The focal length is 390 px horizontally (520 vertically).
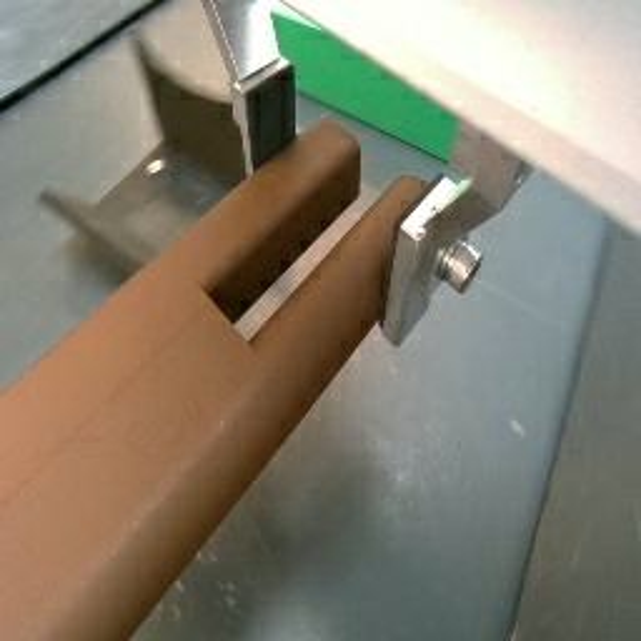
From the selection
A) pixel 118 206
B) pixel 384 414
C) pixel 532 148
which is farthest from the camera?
pixel 118 206

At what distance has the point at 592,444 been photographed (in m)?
0.19

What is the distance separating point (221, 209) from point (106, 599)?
0.10m

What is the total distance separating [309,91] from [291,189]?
0.24 meters

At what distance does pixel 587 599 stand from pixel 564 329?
0.13 meters

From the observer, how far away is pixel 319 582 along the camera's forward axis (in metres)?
0.18

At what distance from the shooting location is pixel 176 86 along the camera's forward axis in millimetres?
275

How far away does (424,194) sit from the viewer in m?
0.12

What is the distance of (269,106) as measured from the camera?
0.487 ft

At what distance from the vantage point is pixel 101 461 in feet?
0.32

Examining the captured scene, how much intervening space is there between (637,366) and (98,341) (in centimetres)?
23.8

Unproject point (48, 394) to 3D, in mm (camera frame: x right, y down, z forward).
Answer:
(-71, 15, 105)

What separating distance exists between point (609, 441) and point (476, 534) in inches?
2.72

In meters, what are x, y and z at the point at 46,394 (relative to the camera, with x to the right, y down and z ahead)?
(-0.072, 0.015, 0.105)

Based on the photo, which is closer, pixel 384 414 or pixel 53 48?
pixel 384 414

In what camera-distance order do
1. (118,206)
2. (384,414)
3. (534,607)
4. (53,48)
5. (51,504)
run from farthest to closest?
(53,48) → (118,206) → (384,414) → (534,607) → (51,504)

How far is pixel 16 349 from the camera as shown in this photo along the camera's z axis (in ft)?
0.81

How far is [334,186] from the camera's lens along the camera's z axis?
15.7cm

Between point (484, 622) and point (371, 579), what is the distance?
0.05 meters

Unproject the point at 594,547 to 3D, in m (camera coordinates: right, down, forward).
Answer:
(0.116, 0.070, 0.160)

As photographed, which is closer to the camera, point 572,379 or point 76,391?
point 76,391

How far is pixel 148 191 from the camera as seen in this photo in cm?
29.8
